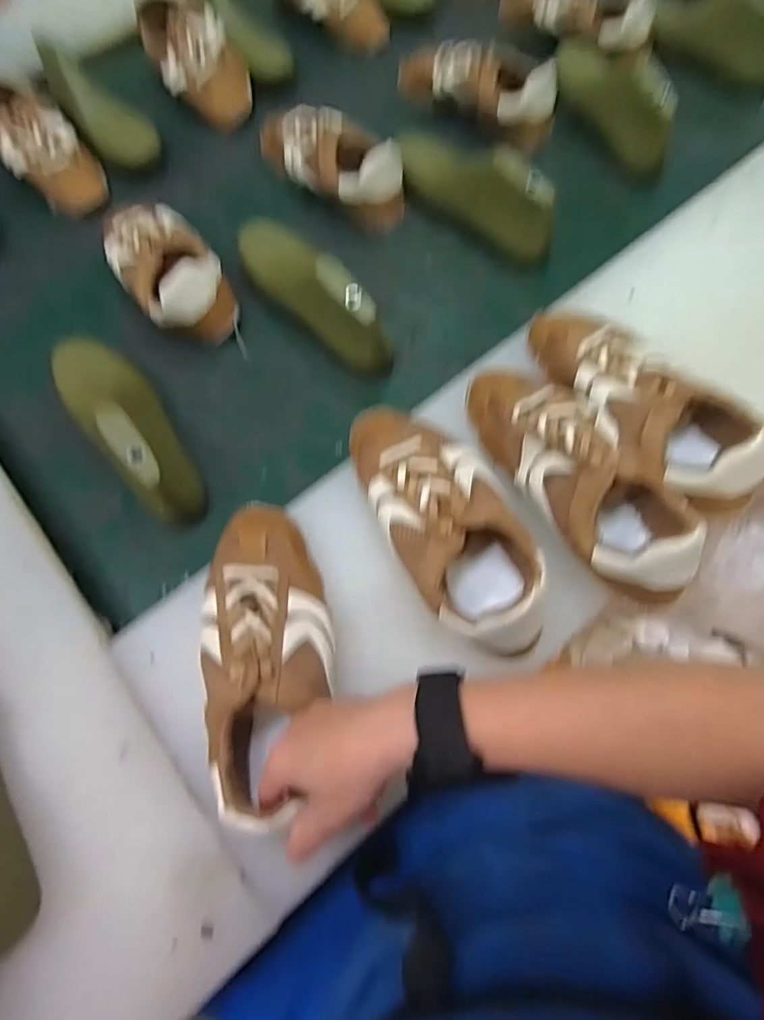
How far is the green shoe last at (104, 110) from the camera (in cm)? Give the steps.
Opposite edges: (36, 40), (158, 162)
Real span parallel to the image plane ≈ 24.5 cm
Span in the image = √((158 − 36)² + (162 − 40)²) = 173 px
Focal length ≈ 530 px
Distance from the camera = focal length × real span / span in the image = 530 × 24.5 / 173 = 75.1 cm
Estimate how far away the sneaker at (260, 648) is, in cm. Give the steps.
Opposite edges: (267, 505), (267, 832)
Real span parallel to the image plane ≈ 24.5 cm
Span in the image = 832 − 505 = 327 px
Distance from the camera = focal length × real span / span in the image = 530 × 24.5 / 327 = 39.7 cm
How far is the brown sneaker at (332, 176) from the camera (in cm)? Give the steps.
Opposite edges: (263, 122), (404, 212)
Real span parallel to the image plane ≈ 21.5 cm
Span in the image = √((404 − 263)² + (212 − 122)²) = 167 px
Distance from the camera = focal length × real span / span in the image = 530 × 21.5 / 167 = 68.2 cm
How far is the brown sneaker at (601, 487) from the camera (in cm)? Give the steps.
Opposite edges: (476, 375), (687, 586)
Real span parallel to the image plane ≈ 24.7 cm
Span in the image = √((687 − 476)² + (586 − 375)²) = 298 px
Distance from the camera = focal length × real span / span in the image = 530 × 24.7 / 298 = 43.9 cm
